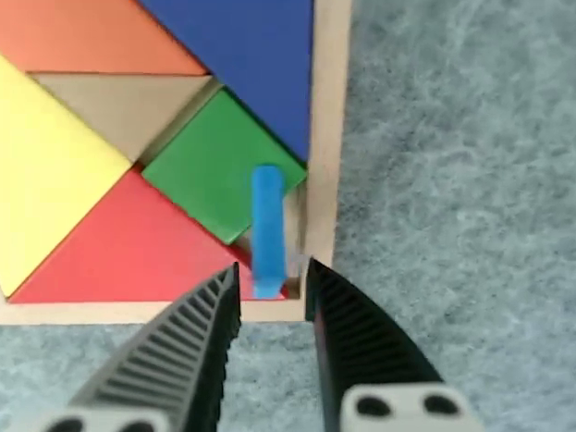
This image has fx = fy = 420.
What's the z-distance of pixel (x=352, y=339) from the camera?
3.7 inches
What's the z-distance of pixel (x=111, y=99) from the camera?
4.6 inches
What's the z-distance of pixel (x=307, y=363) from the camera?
7.0 inches
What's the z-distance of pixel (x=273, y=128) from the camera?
4.8 inches
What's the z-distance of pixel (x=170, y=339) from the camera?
3.6 inches
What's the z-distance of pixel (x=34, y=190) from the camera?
5.0 inches
